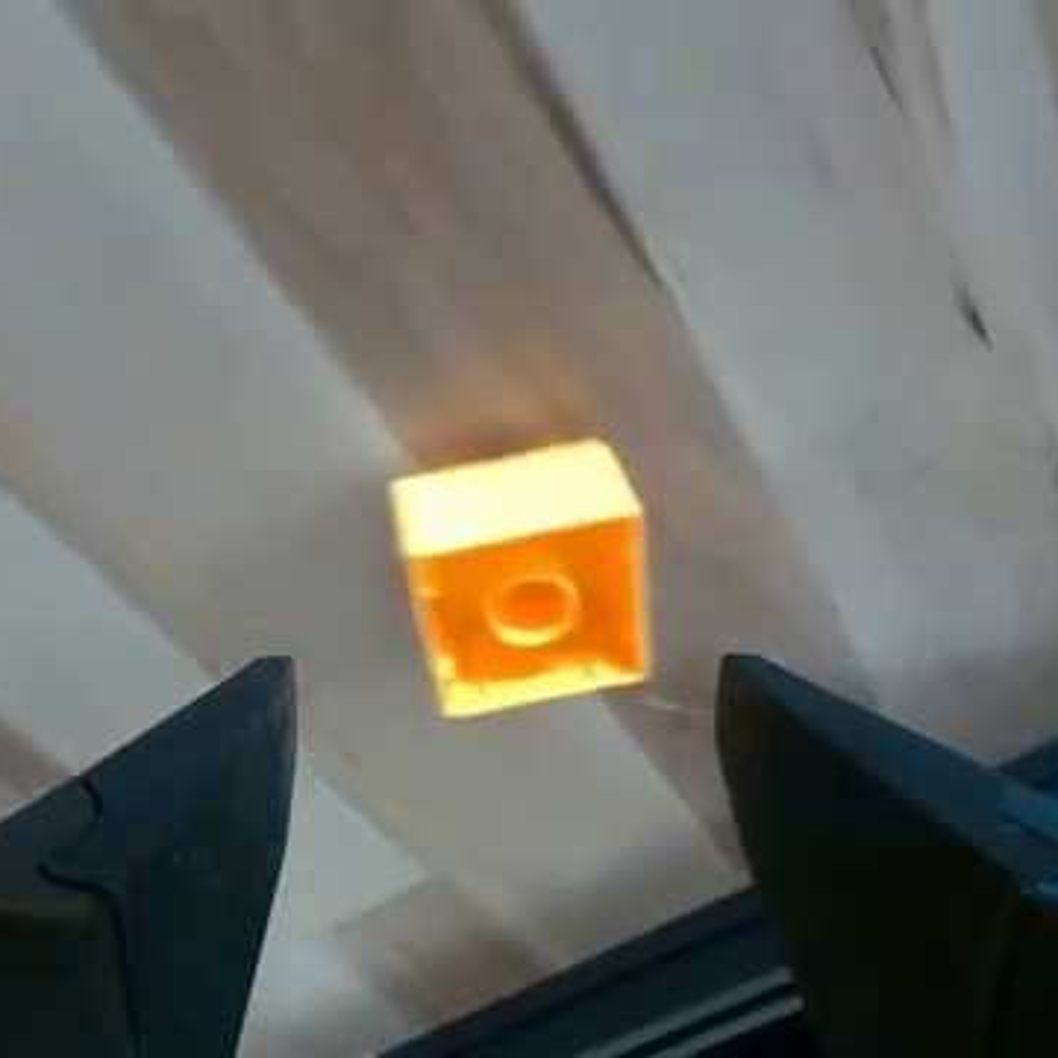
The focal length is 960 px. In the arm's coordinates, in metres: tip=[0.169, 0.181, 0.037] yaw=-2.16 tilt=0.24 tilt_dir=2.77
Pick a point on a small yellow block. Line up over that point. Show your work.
Small yellow block: at (524, 577)
Going straight down, the gripper lands at: (495, 558)
Error right in the picture ~ 0.004 m
Error up in the picture ~ -0.004 m
Picture right, in the arm's axes = (cos(yaw), sin(yaw)) = (cos(-2.16), sin(-2.16)) = (-0.556, -0.831)
Picture up, in the arm's axes = (-sin(yaw), cos(yaw)) = (0.831, -0.556)
Move = error right * picture right + error up * picture up = 0.004 * (-0.556, -0.831) + (-0.004) * (0.831, -0.556) = (-0.006, -0.001) m
Goal = tip + move = (0.169, 0.181) + (-0.006, -0.001) = (0.163, 0.180) m
Length of the move = sqrt((-0.006)**2 + (-0.001)**2) = 0.006 m
Lined up to begin with (within 0.02 m)? 0.006 < 0.02, so yes
